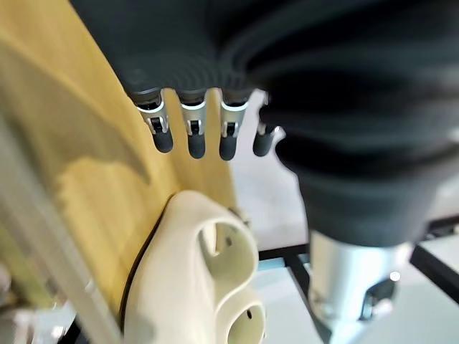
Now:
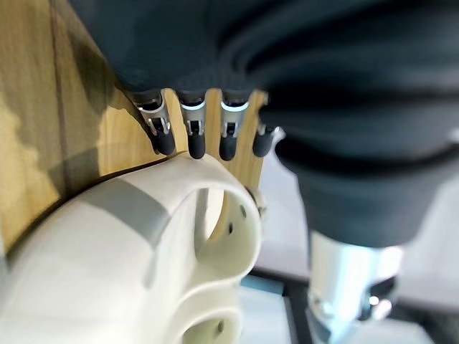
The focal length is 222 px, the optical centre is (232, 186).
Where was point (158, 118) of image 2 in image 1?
on the gripper
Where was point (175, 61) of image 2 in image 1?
on the gripper
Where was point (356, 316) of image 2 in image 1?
on the gripper
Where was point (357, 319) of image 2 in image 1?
on the gripper
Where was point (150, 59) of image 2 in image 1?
on the gripper
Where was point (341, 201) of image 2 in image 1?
on the gripper
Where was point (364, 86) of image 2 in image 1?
on the gripper
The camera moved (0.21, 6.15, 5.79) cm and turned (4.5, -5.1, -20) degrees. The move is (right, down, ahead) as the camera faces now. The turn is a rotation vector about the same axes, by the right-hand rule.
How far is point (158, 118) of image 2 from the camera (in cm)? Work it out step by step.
In image 1: it moves with the camera, so can't triangulate
Depth by eye ≈ 12.2 cm
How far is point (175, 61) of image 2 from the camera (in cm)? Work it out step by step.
In image 1: it moves with the camera, so can't triangulate
Depth by eye ≈ 6.3 cm
